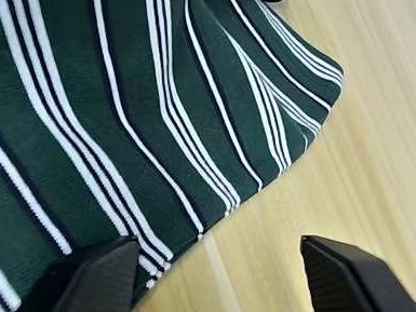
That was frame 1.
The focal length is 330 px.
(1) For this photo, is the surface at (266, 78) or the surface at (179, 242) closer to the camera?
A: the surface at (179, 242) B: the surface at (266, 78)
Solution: A
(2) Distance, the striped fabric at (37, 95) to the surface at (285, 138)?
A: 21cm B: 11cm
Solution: B
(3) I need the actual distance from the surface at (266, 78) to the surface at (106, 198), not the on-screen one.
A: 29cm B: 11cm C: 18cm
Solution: B
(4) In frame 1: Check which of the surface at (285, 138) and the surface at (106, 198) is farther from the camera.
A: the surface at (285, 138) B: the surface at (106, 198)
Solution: A
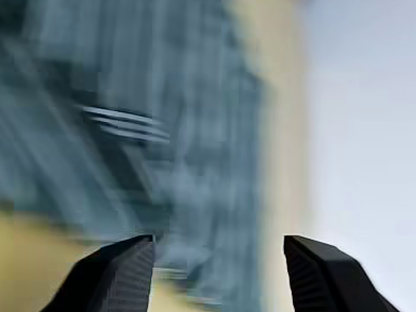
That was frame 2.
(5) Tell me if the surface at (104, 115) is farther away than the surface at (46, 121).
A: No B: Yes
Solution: B
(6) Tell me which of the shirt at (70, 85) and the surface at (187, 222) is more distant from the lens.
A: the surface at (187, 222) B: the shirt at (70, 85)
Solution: A
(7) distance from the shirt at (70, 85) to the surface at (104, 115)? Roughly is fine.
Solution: 2cm
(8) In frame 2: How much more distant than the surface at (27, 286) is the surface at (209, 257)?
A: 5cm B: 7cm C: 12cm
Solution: C
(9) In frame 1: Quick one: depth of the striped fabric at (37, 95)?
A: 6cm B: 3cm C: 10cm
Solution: C
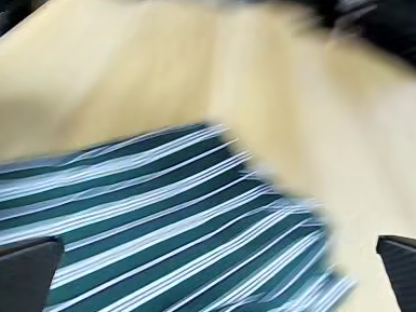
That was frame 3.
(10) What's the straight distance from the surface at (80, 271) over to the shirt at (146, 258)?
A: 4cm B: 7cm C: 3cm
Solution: A
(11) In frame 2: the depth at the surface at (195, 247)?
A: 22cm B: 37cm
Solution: A
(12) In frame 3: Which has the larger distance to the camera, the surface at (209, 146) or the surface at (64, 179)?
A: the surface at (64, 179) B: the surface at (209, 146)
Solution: B
